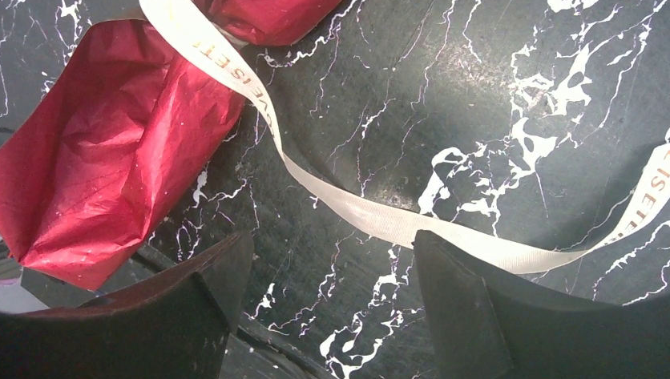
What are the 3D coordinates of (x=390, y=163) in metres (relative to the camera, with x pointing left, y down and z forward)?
(-0.039, -0.018, 0.241)

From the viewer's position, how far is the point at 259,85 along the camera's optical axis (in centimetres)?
18.9

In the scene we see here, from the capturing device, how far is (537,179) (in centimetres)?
21.7

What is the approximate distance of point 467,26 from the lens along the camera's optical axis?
20.9 centimetres

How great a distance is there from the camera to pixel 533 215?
223mm

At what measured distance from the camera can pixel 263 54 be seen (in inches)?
9.82

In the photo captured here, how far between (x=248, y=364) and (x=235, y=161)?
0.193m

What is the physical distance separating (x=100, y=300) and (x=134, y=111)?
180 mm

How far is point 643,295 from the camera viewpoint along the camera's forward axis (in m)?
0.214

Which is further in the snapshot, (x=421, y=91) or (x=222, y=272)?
(x=421, y=91)

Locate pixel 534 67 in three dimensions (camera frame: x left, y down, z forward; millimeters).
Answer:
(-118, -72, 204)

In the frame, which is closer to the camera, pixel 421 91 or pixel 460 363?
pixel 460 363

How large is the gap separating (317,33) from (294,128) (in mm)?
67

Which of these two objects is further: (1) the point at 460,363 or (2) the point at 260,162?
(2) the point at 260,162

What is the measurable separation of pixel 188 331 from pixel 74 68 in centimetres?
17.7

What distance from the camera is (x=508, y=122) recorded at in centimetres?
21.4

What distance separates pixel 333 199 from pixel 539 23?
0.169 metres

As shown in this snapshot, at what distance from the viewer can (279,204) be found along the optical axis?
0.274 m

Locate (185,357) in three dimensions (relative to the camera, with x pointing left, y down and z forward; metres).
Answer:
(0.036, 0.041, 0.083)

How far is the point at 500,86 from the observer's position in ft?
0.693

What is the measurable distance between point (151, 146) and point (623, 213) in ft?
0.937

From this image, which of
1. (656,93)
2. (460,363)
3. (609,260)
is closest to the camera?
(460,363)

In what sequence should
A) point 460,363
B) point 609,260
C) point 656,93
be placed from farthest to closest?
1. point 609,260
2. point 656,93
3. point 460,363
